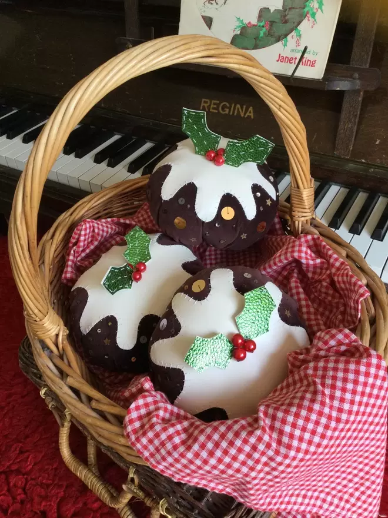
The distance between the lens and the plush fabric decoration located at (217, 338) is 24.9 inches.
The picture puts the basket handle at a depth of 24.0 inches.
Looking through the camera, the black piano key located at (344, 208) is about 36.2 inches away.
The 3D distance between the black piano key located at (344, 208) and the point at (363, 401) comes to 15.8 inches.
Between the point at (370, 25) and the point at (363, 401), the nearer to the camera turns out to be the point at (363, 401).
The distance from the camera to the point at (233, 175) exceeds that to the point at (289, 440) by 8.1 inches.
